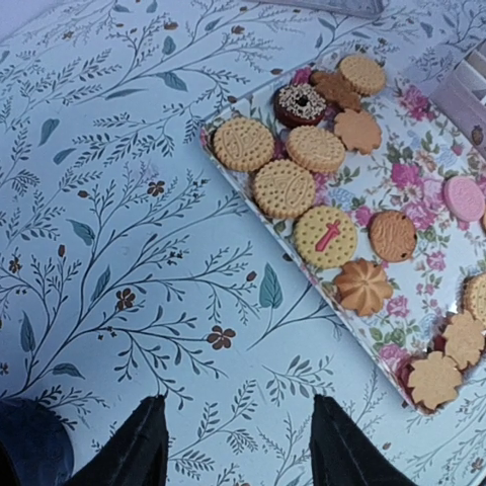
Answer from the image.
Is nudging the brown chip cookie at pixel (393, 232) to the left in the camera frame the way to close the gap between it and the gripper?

yes

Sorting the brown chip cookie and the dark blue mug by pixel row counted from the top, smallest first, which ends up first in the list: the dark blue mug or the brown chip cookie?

the brown chip cookie

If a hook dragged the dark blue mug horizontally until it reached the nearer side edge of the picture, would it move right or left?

left

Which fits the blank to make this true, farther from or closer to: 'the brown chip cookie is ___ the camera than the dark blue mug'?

farther from

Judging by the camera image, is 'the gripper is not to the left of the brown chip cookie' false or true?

false

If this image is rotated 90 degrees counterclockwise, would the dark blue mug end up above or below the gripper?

below

